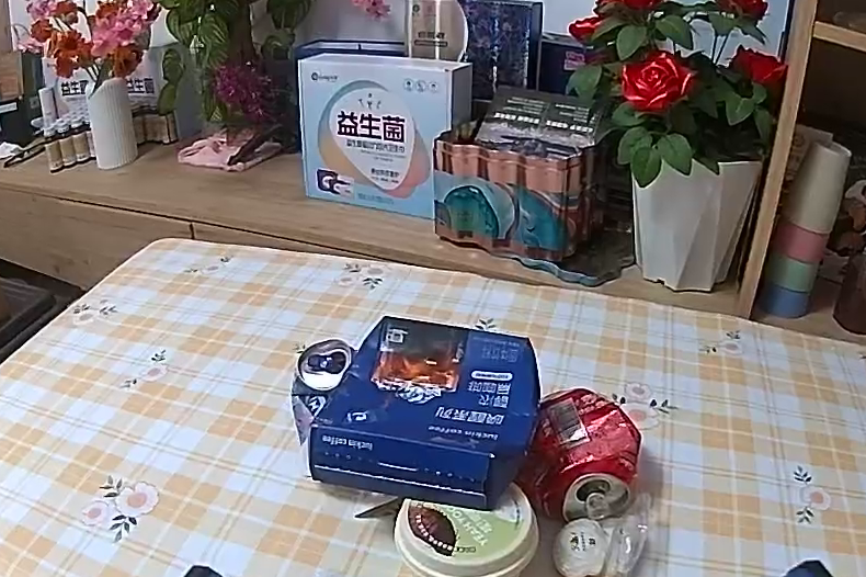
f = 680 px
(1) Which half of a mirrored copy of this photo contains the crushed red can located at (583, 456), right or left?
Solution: left
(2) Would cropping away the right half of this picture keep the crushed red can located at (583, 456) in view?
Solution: no
